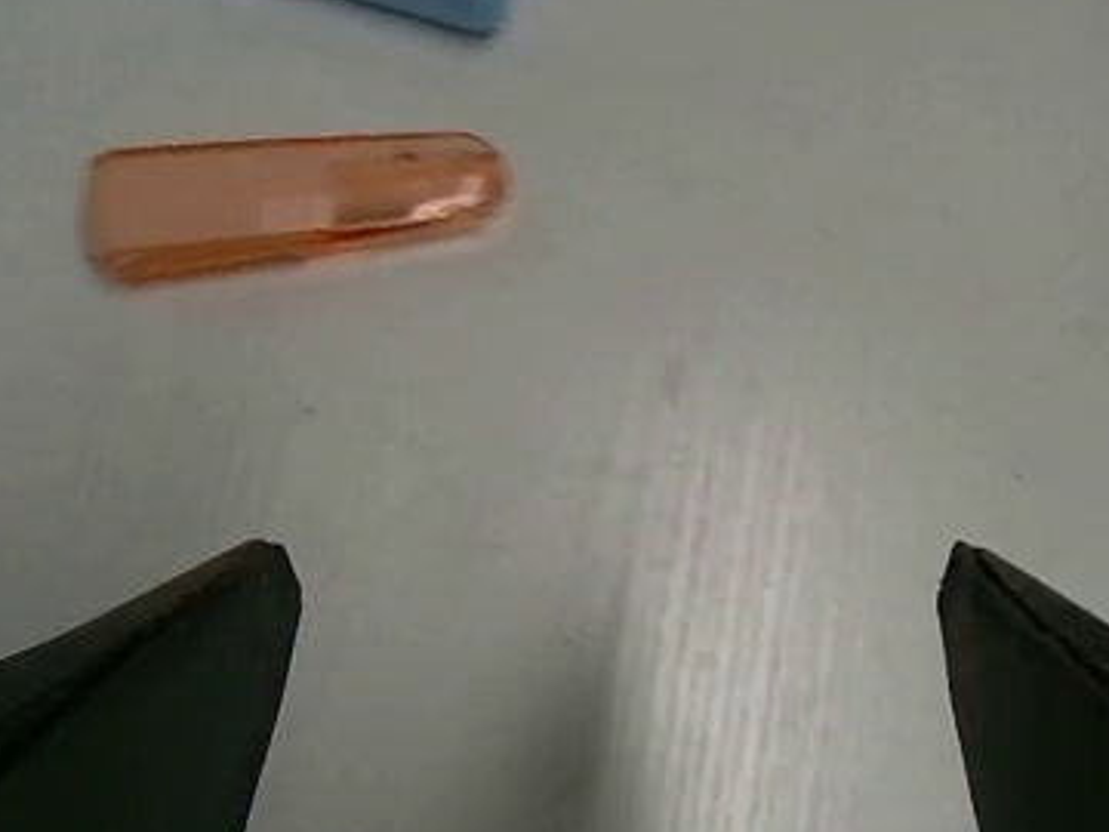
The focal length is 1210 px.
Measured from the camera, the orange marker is 244 millimetres away.
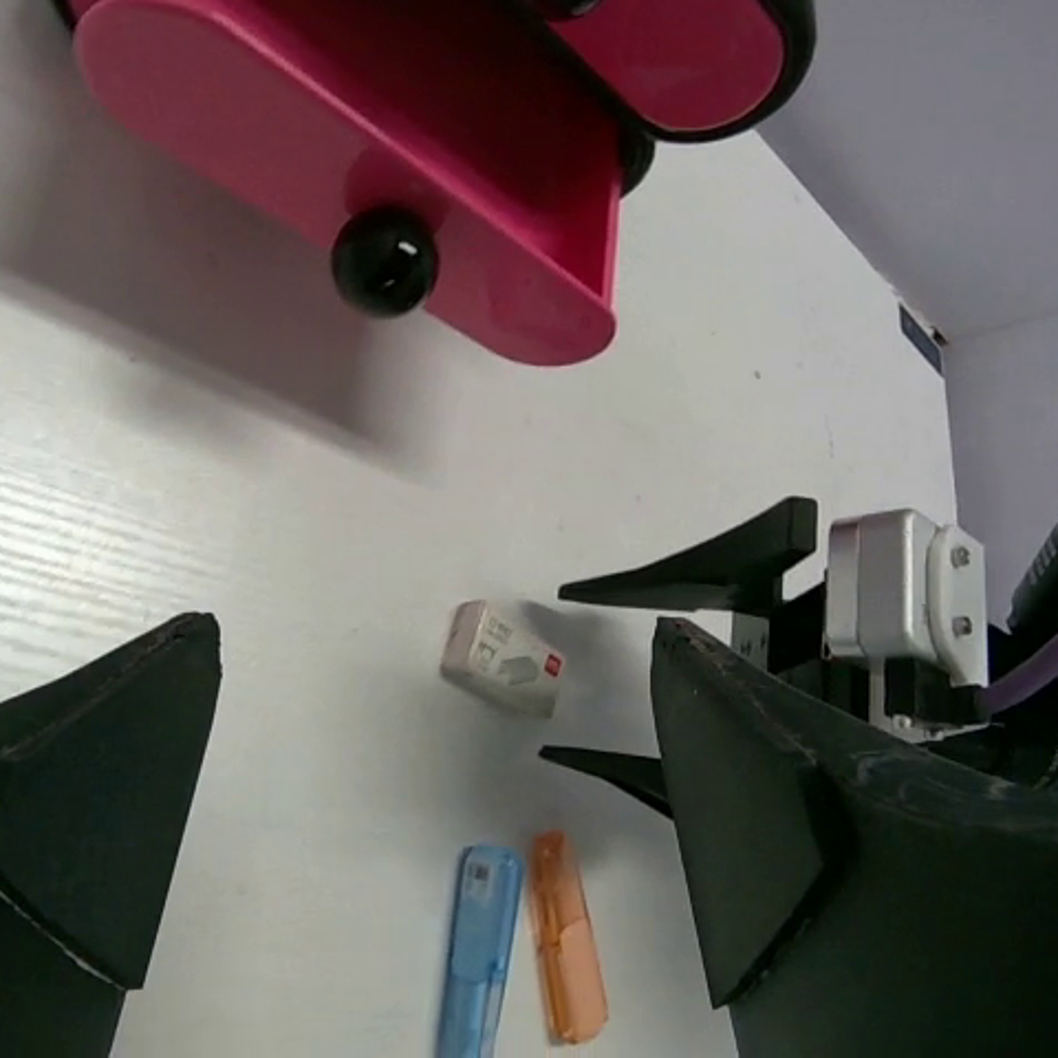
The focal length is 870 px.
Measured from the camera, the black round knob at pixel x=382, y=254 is 235 millimetres away.
